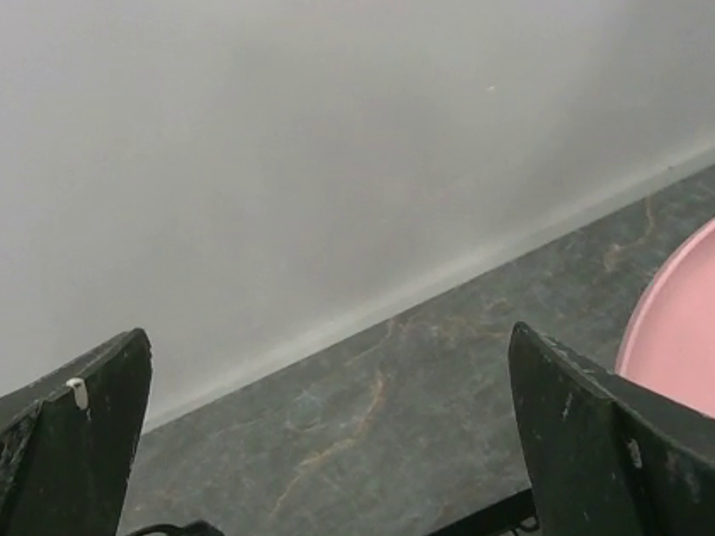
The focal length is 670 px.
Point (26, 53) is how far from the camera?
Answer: ~17.9 in
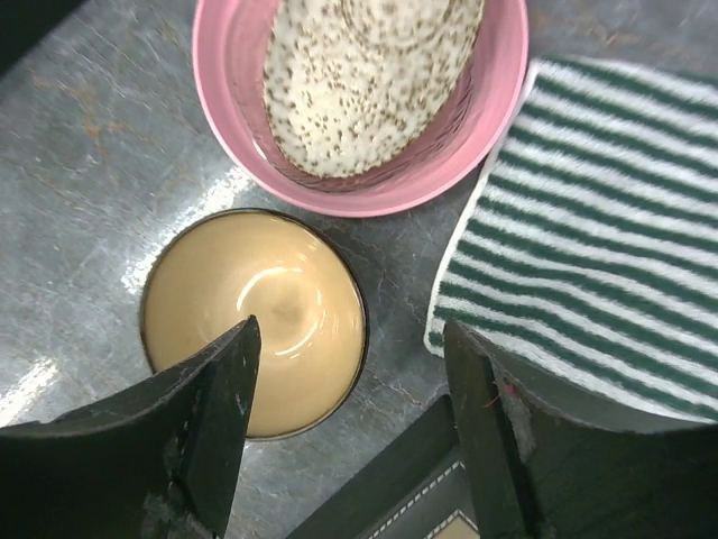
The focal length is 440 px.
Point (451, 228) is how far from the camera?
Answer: ~11.5 in
